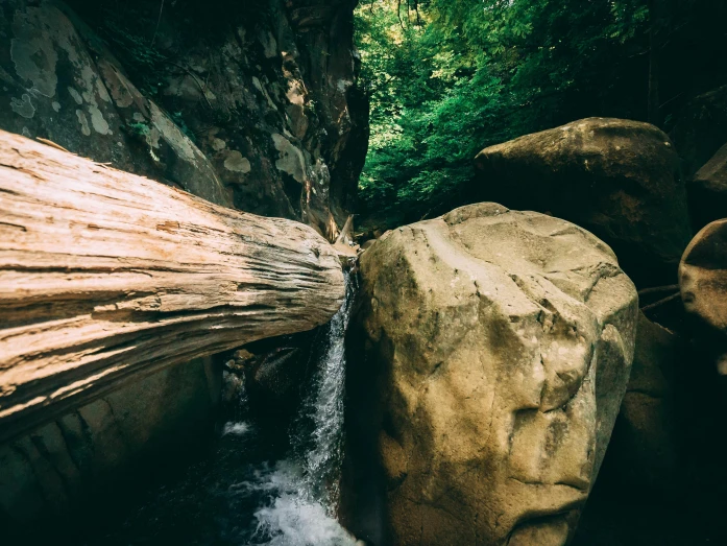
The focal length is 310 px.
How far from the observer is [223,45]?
5095mm

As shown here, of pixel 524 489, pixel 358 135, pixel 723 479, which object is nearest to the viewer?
pixel 524 489

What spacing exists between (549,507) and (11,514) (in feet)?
11.0

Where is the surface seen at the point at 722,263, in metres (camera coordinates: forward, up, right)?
(2.99, 0.09, 3.34)

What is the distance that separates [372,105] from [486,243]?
9.49m

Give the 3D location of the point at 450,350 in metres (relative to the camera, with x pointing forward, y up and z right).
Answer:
(2.34, -0.57, 0.64)

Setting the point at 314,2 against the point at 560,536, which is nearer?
the point at 560,536

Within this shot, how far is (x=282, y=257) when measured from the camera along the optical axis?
2.41m

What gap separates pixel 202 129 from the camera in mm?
4598

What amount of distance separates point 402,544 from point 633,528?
2.22 meters

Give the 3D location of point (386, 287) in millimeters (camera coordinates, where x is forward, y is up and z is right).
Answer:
(2942, -136, 210)

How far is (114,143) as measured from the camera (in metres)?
2.98

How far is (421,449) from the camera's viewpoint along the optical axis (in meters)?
2.23

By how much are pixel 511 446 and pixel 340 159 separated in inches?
327

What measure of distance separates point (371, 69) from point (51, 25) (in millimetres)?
9893

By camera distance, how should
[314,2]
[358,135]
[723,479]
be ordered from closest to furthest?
1. [723,479]
2. [314,2]
3. [358,135]

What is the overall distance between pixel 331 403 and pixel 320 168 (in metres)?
5.71

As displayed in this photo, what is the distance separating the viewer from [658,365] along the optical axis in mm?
3341

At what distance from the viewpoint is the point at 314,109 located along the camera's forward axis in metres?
7.44

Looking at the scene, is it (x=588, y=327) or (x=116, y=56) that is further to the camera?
(x=116, y=56)

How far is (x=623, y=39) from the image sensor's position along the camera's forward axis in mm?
4567

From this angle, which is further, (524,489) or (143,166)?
(143,166)

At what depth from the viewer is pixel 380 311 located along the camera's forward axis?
289 cm
